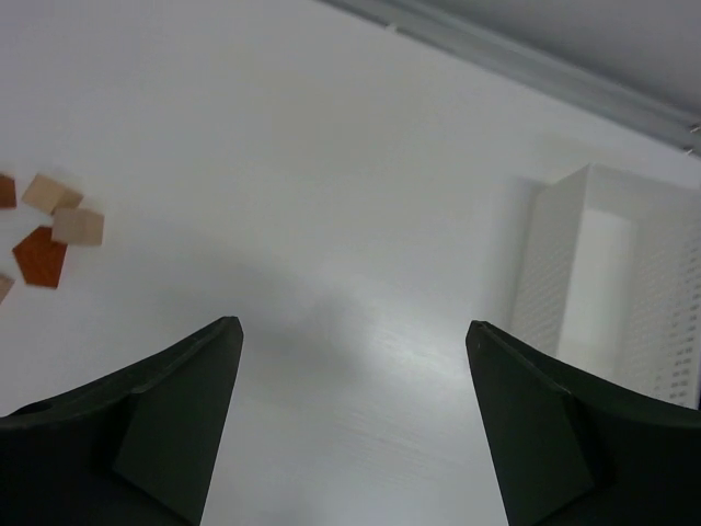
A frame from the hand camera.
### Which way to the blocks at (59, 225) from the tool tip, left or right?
left

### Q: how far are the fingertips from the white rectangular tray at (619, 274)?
about 40.4 centimetres

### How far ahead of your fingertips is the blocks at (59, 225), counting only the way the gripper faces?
about 20.2 centimetres

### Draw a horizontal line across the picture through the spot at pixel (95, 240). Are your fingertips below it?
yes

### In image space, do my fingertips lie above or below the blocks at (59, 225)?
below

